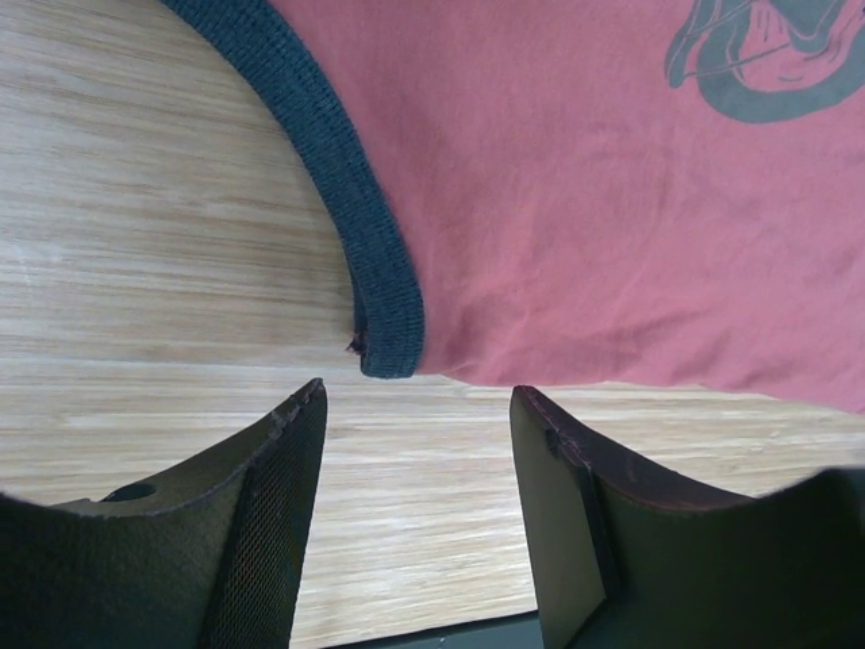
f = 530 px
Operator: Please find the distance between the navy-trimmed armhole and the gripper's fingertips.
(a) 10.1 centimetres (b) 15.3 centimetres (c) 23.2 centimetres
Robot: (a) 10.1 centimetres
